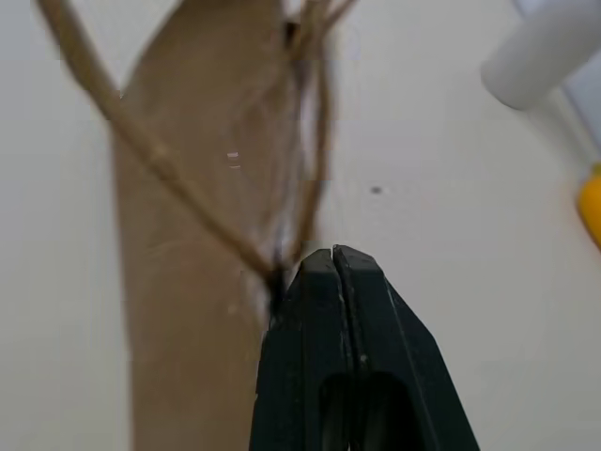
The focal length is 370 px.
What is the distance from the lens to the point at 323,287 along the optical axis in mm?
72

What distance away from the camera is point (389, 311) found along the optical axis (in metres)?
0.067

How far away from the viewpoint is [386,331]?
0.208 ft

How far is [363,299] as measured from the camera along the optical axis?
0.068m

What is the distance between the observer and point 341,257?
3.14 inches

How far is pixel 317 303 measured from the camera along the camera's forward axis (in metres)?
0.069

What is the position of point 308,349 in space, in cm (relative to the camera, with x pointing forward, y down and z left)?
(6.1, 2.1, -0.2)

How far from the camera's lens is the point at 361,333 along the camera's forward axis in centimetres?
6.2

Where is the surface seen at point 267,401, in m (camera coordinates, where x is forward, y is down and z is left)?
(0.056, 0.027, 0.004)

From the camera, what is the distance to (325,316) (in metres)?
0.066

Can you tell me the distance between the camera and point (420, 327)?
66 millimetres

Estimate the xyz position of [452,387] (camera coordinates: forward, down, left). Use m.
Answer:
(0.058, 0.026, -0.025)
